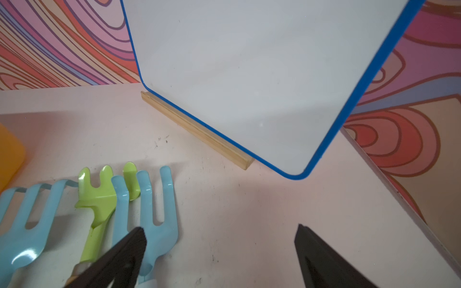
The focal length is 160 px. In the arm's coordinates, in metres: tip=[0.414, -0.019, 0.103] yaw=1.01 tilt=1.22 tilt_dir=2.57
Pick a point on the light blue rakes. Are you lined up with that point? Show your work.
Light blue rakes: at (160, 237)
Spot straight below the gripper: (221, 264)
Offset right in the picture ~ -0.063 m
Offset up in the picture ~ 0.021 m
Picture right, in the arm's axes = (cos(yaw), sin(yaw)) = (cos(1.01), sin(1.01)) = (0.532, 0.847)
Picture up, in the arm's axes = (-sin(yaw), cos(yaw)) = (-0.847, 0.532)
Move = offset right * picture right + offset up * picture up = -0.063 * (0.532, 0.847) + 0.021 * (-0.847, 0.532) = (-0.051, -0.042) m
New position = tip + move = (0.414, -0.019) + (-0.051, -0.042) = (0.363, -0.061) m
Length of the move = sqrt((-0.051)**2 + (-0.042)**2) = 0.066 m
Lined up (within 0.02 m)? 0.066 >= 0.02, so no
